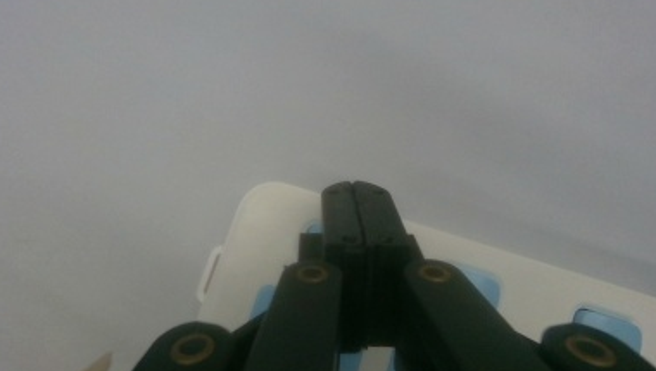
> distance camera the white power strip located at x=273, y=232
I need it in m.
0.116
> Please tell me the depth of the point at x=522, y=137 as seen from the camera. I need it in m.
0.159
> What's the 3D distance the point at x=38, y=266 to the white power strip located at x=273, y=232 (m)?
0.096
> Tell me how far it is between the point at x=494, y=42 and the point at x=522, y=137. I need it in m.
0.045
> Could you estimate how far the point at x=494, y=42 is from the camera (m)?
0.169
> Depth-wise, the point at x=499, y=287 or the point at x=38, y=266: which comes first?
point at x=499, y=287
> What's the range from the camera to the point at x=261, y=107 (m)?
0.156
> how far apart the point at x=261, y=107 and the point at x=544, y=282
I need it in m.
0.119
